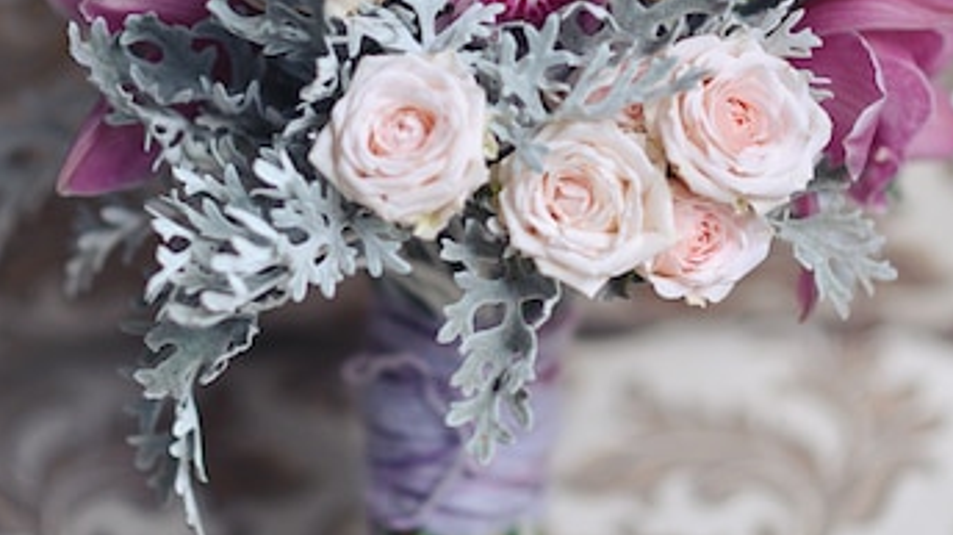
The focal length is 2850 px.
width (the lavender ribbon wrap near <439, 450>) ... 2.6 in.
the lavender ribbon wrap near <439, 450> camera range ... 33.8 in.
